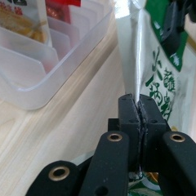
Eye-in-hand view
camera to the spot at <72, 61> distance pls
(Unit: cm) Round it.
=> 25
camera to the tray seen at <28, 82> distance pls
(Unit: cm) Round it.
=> 24
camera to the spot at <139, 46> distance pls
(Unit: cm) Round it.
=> 12
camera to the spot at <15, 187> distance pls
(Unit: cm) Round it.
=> 18
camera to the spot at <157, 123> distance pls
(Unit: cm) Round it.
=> 8
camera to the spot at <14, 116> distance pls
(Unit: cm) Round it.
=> 23
